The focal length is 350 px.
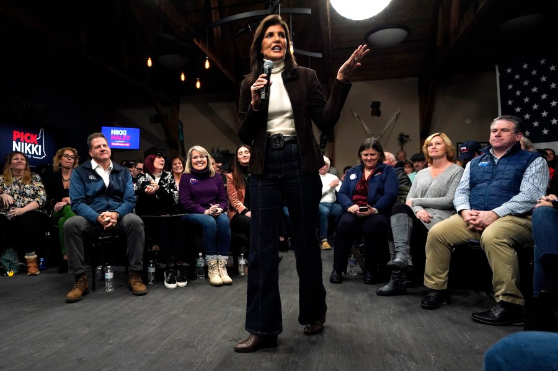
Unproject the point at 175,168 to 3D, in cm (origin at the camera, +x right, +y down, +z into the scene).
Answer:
(-120, -19, 403)

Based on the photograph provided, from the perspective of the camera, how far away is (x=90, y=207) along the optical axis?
2.75 metres

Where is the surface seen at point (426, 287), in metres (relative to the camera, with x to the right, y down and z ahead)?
(1.13, 0.79, 2.69)

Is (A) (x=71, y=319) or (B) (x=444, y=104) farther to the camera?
(B) (x=444, y=104)

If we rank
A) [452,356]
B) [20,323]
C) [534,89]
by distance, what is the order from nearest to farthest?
[452,356] → [20,323] → [534,89]

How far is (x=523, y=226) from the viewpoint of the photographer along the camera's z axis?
2045 millimetres

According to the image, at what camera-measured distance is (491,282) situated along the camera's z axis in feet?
8.18

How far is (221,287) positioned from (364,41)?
6.79 meters

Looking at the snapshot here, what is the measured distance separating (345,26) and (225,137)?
4.40m

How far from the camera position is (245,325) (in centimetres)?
155

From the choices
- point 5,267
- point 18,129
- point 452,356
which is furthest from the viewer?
point 18,129

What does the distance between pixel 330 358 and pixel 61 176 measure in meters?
3.40

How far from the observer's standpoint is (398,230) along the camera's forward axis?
2602 mm

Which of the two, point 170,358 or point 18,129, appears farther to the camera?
point 18,129

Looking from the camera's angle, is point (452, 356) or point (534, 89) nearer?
point (452, 356)

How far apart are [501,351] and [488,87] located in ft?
32.7

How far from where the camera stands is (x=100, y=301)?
2387mm

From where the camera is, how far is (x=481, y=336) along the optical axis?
5.60 feet

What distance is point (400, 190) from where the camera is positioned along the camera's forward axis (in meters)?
3.43

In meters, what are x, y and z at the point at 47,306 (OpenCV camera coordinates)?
(-1.53, 0.80, 2.31)

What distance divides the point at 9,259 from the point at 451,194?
3897 millimetres

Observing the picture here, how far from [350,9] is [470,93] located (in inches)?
266

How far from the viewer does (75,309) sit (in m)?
2.22
